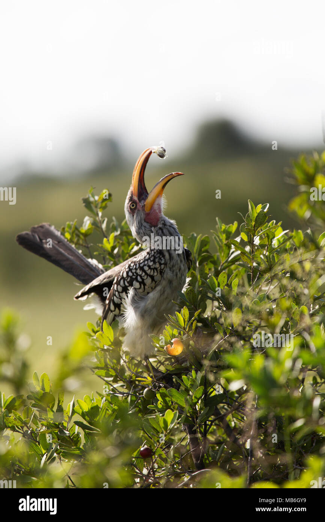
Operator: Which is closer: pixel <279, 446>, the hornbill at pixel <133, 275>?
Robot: pixel <279, 446>
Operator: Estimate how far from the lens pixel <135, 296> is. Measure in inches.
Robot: 33.6
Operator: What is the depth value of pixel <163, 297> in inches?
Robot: 32.8
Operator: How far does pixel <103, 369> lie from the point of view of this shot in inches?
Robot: 26.3
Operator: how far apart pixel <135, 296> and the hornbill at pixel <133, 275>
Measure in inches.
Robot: 1.7
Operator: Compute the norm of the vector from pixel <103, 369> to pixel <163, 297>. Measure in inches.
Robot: 7.8
